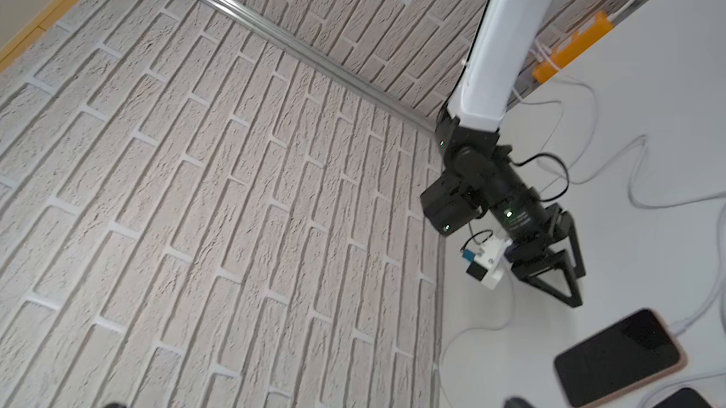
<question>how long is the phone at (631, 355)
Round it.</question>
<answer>6 inches</answer>
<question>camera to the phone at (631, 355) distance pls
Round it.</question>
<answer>19 inches</answer>
